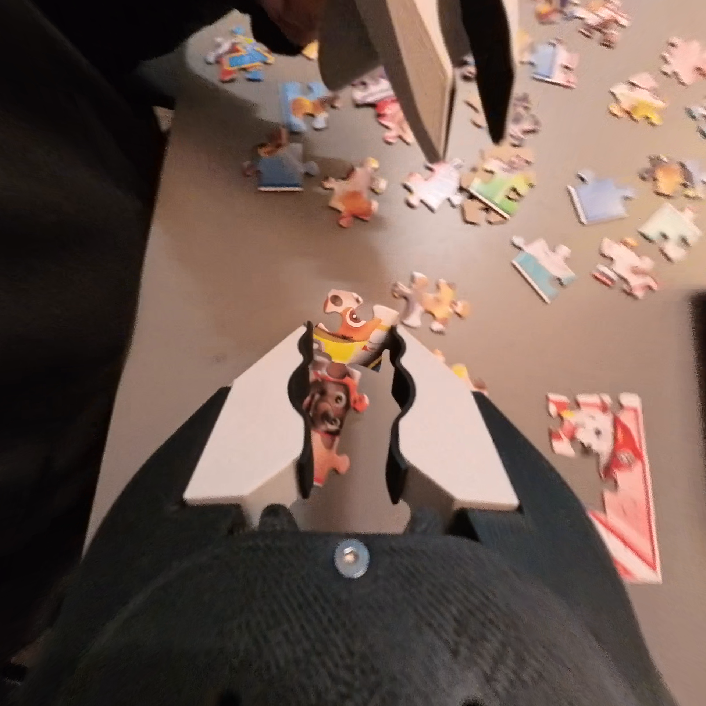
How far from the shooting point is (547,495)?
0.063 meters

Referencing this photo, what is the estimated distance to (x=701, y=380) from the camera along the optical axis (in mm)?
215

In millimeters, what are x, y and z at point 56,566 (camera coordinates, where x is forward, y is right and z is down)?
(203, -203, 147)

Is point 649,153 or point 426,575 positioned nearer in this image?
point 426,575

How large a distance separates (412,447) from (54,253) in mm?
198

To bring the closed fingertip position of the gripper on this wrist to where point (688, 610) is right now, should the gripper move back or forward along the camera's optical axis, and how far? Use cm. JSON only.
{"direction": "forward", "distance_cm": 3.8}

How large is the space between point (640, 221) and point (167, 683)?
13.69 inches

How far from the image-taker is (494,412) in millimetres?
85

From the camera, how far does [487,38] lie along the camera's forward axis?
0.123 metres

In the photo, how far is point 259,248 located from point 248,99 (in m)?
0.122

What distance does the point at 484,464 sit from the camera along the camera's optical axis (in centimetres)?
7.0

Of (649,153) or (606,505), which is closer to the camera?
(606,505)

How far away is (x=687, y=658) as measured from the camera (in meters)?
0.186

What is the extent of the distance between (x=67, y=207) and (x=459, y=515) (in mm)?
225

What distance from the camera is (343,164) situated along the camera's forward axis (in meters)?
0.224

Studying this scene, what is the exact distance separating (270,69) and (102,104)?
0.123 meters

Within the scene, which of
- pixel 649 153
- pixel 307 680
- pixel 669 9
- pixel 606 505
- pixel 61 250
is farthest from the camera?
pixel 669 9

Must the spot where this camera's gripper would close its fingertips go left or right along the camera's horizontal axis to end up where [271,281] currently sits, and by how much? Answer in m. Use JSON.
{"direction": "left", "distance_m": 0.057}

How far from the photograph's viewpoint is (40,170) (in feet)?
0.475

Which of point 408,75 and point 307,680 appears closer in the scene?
point 307,680

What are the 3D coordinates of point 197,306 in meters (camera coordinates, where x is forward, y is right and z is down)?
(0.202, -0.106, -0.032)

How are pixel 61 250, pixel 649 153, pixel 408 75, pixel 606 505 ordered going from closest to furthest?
pixel 408 75
pixel 61 250
pixel 606 505
pixel 649 153

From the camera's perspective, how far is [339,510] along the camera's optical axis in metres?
0.188

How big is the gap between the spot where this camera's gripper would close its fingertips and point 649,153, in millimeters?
297

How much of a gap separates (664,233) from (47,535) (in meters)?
0.482

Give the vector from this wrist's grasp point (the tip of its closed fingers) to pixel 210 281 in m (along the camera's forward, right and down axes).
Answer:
(0.052, -0.098, -0.035)

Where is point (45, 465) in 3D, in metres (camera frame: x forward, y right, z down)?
(0.168, -0.174, 0.064)
